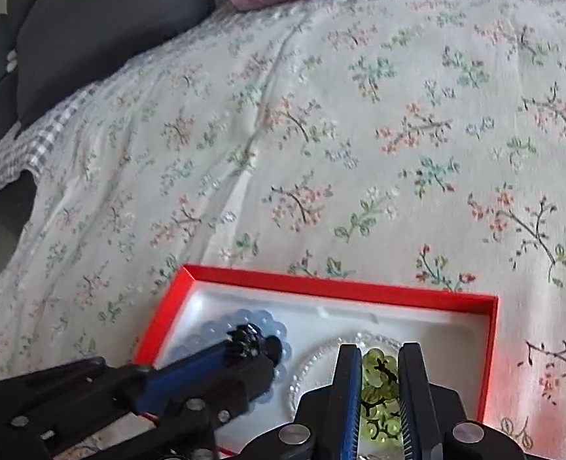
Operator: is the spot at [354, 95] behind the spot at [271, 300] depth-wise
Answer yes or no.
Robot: Yes.
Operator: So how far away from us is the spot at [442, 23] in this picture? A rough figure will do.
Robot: 0.34 metres.
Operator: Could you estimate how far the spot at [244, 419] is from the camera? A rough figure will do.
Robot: 0.18 metres.
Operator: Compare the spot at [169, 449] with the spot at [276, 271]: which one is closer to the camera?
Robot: The spot at [169, 449].
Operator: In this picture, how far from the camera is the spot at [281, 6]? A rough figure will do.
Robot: 0.58 metres.
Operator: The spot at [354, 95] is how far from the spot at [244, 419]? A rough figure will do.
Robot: 0.27 metres.
